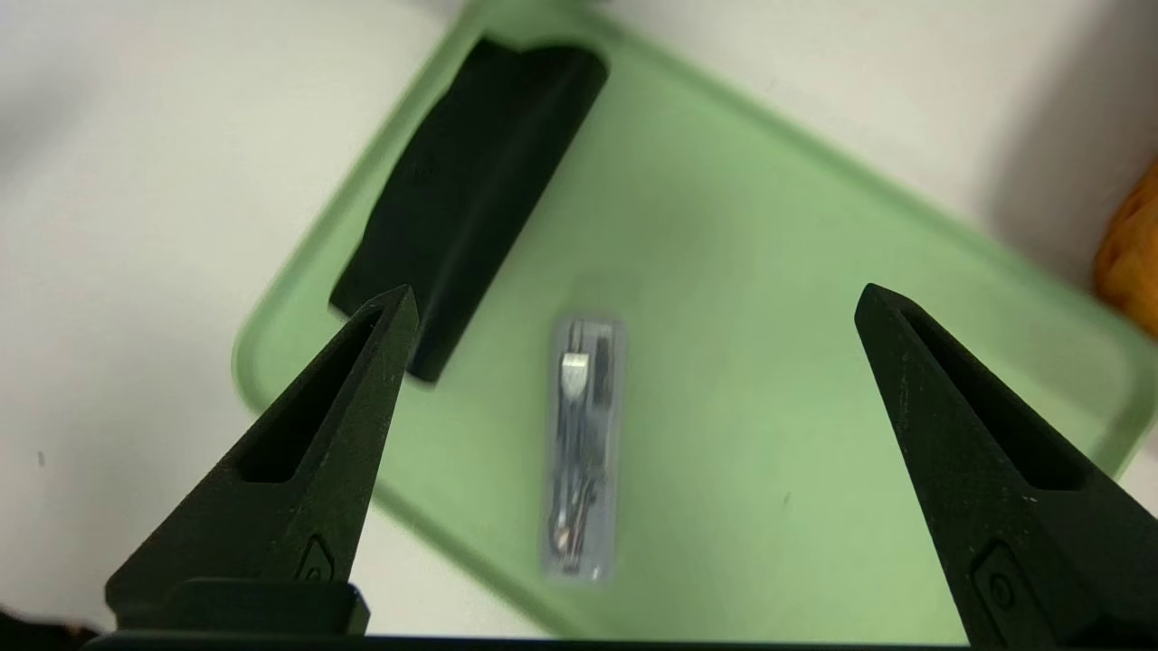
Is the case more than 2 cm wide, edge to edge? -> Yes
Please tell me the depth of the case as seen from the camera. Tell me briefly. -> 28.3 cm, roughly.
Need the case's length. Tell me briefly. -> Probably 12.4 cm.
